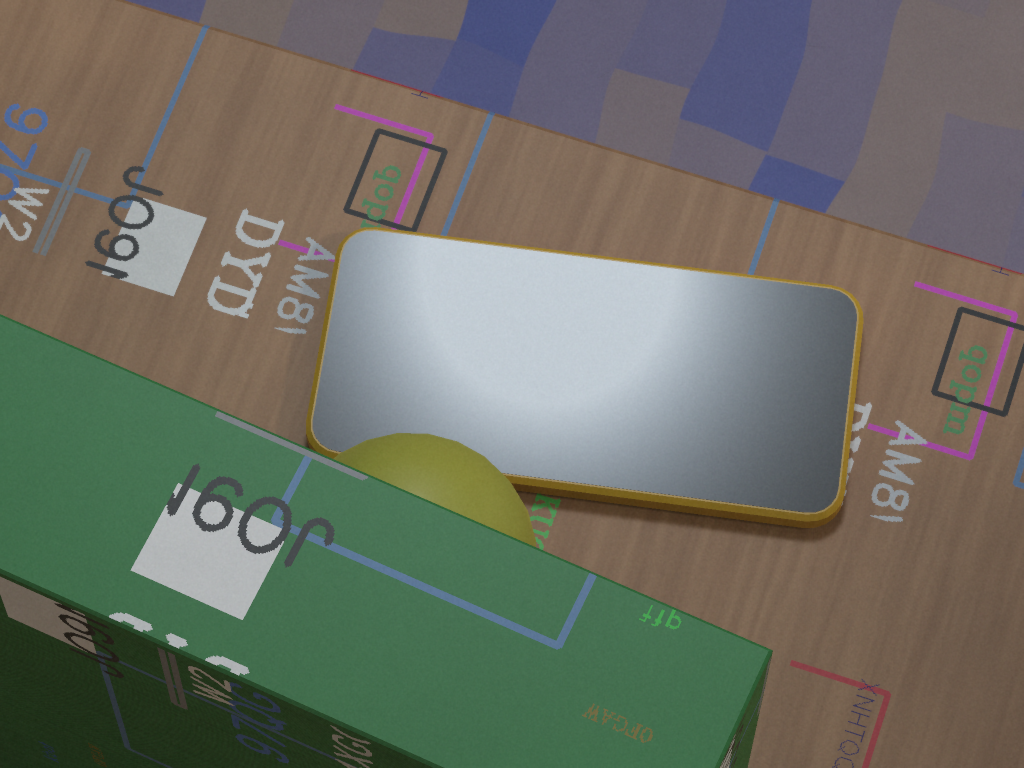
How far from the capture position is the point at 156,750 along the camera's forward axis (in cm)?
86.5

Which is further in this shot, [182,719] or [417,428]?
[417,428]

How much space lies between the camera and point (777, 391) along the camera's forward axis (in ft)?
3.262

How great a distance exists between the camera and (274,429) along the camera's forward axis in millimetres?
997

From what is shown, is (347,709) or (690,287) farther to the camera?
(690,287)

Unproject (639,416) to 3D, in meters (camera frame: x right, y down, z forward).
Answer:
(0.036, 0.009, 0.991)

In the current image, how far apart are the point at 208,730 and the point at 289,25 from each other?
4.188 ft

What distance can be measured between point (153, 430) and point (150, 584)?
1.48 inches

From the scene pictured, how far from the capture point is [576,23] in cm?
207.0

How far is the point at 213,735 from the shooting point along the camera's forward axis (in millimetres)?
829

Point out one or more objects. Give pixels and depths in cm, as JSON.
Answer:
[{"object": "phone", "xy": [595, 373], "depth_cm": 99.6}]

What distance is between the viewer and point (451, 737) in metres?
0.774

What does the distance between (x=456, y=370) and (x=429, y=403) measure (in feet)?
0.042

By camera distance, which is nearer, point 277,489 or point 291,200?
point 277,489

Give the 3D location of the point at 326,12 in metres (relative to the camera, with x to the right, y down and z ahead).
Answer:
(-0.109, -0.219, 2.072)

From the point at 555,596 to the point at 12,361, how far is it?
13.8 centimetres

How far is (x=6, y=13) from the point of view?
1052 millimetres

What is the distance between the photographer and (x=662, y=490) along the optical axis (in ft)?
3.220
